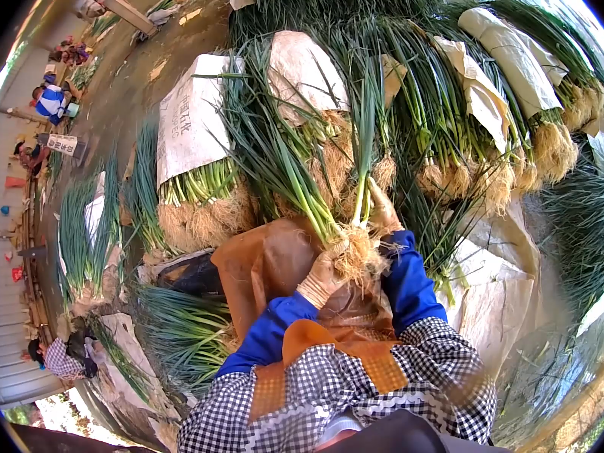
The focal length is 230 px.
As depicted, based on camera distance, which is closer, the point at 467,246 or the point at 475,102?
the point at 475,102

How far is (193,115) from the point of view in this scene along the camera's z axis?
67.1 cm

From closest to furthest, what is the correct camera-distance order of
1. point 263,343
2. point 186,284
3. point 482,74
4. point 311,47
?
point 263,343 < point 482,74 < point 311,47 < point 186,284

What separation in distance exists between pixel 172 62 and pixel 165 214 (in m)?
1.412

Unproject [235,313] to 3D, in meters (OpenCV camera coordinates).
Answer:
(-0.168, 0.217, 0.534)

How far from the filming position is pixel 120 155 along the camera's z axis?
130.2 cm

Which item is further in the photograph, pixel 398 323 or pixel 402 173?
pixel 402 173

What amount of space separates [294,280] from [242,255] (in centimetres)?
14.6

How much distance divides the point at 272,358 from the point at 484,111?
0.828 meters

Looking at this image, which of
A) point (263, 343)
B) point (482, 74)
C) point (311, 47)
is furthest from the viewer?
point (311, 47)

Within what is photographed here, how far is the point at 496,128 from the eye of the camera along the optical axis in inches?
18.11

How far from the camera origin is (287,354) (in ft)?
0.968

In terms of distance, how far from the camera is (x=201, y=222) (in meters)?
0.665

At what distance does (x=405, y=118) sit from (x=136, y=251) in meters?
1.572

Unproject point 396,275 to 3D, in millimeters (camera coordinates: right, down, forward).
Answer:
(192, 99, 439)

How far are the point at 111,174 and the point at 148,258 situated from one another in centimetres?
99.9

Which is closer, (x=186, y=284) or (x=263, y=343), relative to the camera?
(x=263, y=343)

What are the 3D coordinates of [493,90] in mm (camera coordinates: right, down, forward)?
(567, -413, 417)

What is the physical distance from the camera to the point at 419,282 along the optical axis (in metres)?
0.425

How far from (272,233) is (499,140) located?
710 millimetres

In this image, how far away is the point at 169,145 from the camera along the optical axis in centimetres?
69.1

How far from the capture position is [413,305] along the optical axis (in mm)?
394

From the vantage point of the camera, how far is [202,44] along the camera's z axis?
1.118 meters
